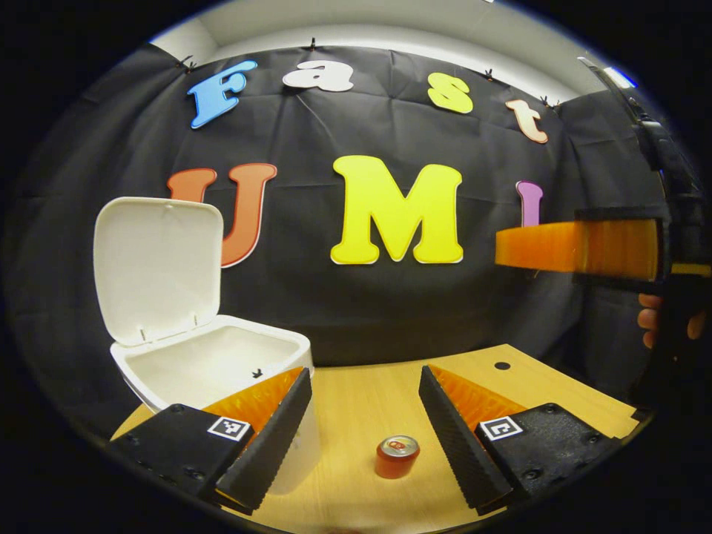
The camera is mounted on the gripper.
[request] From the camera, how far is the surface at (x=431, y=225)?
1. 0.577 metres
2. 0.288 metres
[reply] 1
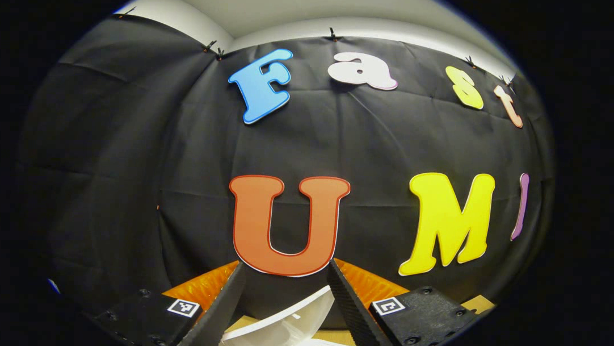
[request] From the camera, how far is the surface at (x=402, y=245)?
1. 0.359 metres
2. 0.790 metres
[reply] 1
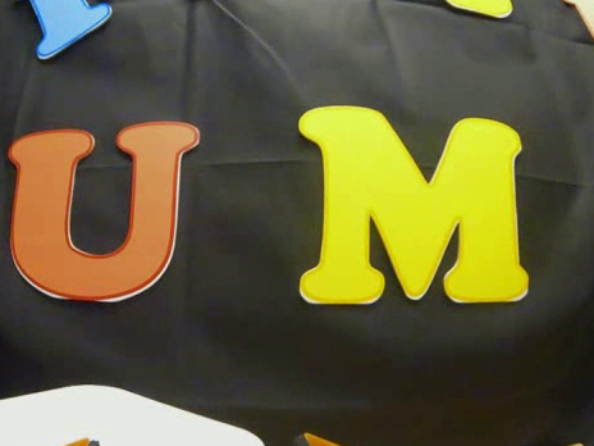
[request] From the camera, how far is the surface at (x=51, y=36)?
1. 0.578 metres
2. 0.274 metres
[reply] 1
